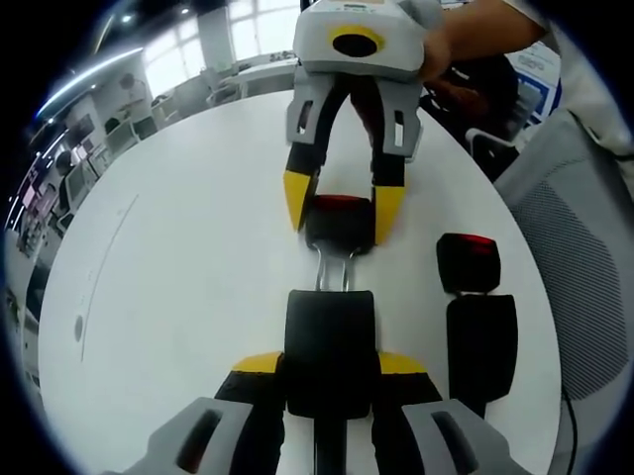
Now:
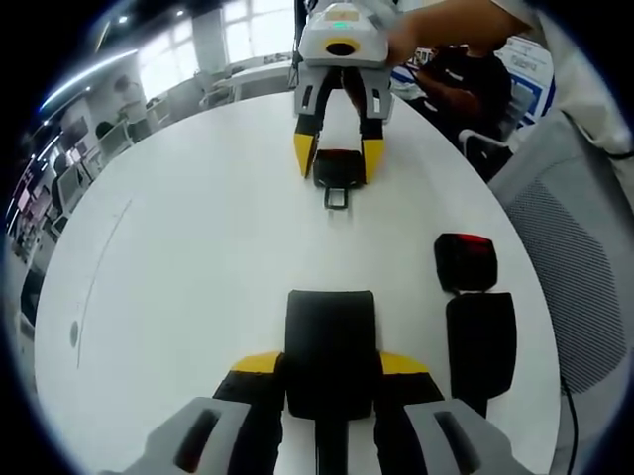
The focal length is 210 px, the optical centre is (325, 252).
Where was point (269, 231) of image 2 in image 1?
[273, 229]
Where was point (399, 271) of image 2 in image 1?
[401, 272]
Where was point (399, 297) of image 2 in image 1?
[400, 298]
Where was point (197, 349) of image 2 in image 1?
[200, 346]
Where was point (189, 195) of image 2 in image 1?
[194, 193]
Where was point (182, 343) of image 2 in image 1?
[185, 340]
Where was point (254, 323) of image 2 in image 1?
[255, 320]
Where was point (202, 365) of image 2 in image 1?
[204, 361]
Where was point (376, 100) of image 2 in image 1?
moved
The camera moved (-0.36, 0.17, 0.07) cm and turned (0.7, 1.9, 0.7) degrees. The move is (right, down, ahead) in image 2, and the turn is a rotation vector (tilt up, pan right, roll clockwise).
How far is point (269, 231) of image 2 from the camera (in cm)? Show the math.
Match in image 1: (273, 229)
Lens distortion: small
Without the rotation = (273, 229) rotated by (-0.7, -1.9, -0.7) degrees = (265, 232)
Shift in x = 265 − 269 = -4 px, too small to triangulate
Depth ≈ 18.1 cm
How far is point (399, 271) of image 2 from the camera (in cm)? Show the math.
Match in image 1: (401, 272)
Lens distortion: small
Without the rotation = (401, 272) rotated by (-0.7, -1.9, -0.7) degrees = (394, 273)
Shift in x = 394 − 399 = -5 px, too small to triangulate
Depth ≈ 15.7 cm
